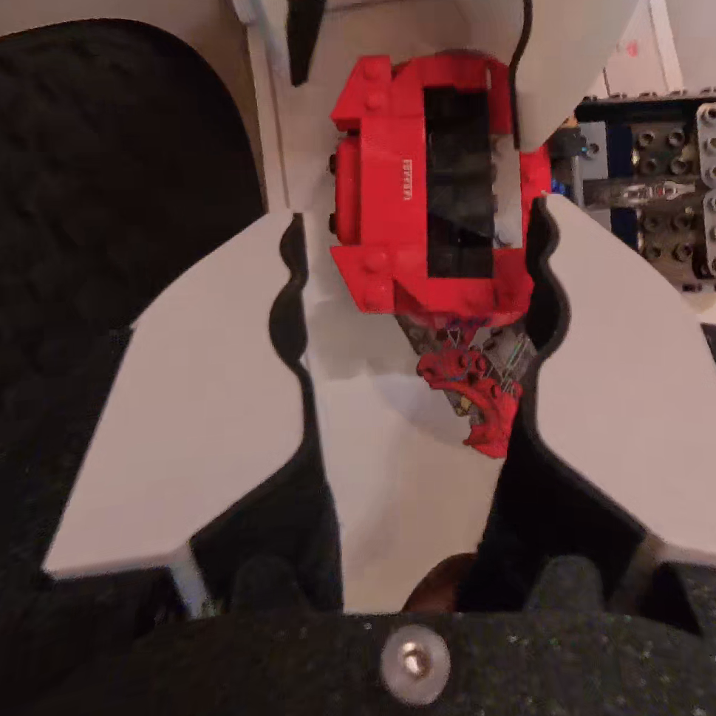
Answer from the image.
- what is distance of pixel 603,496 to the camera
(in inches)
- Around 2.7 in.
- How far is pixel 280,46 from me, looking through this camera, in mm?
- Pixel 280,46 sits about 131 mm away.
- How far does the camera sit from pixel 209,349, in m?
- That's 0.091 m.
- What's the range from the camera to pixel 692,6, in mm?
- Approximately 150 mm.
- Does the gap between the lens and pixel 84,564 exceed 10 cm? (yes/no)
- No.
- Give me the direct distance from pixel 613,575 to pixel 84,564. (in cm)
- It's about 5.6 cm.
